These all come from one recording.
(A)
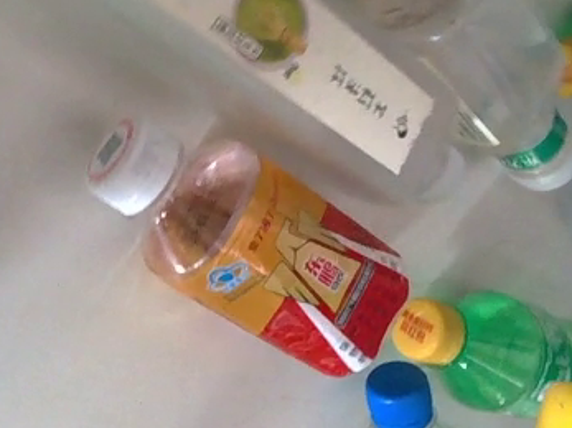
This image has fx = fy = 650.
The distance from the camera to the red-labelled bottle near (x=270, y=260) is 8.7 inches.
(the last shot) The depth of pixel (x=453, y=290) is 14.9 inches.
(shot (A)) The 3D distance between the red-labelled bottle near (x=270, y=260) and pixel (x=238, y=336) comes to 3.2 inches.
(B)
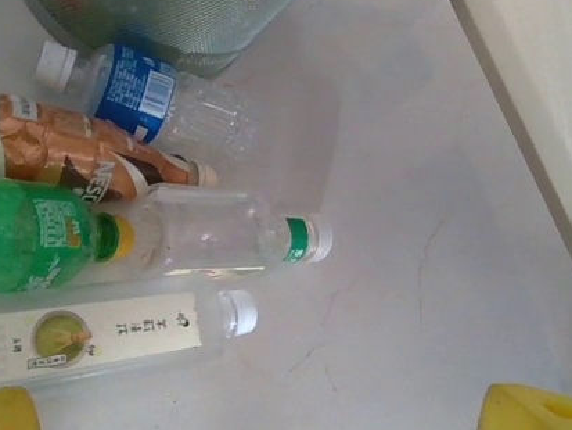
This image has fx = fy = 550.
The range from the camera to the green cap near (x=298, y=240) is 16.3 inches.
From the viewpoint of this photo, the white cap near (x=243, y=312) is 14.2 inches away.
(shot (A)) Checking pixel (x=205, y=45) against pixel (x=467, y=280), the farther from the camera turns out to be pixel (x=467, y=280).
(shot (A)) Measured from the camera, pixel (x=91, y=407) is 9.9 inches away.
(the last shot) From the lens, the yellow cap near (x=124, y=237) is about 13.8 inches away.
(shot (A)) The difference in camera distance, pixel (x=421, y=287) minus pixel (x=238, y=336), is 2.8 inches.
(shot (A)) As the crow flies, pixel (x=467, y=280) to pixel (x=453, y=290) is 0.5 inches.
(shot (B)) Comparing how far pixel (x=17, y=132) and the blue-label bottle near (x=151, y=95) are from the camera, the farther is the blue-label bottle near (x=151, y=95).
